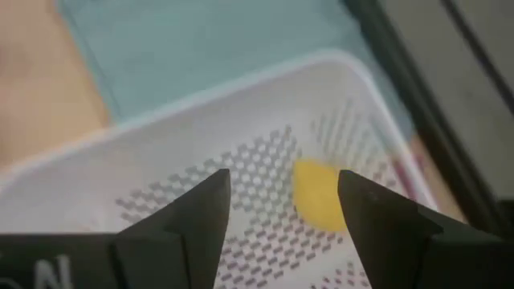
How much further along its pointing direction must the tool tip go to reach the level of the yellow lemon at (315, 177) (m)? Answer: Approximately 0.069 m.
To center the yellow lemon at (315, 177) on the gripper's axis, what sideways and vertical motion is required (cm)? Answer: In the gripper's frame, pointing the fingers straight at the yellow lemon at (315, 177) calls for a shift of 3.1 cm right and 3.2 cm down.
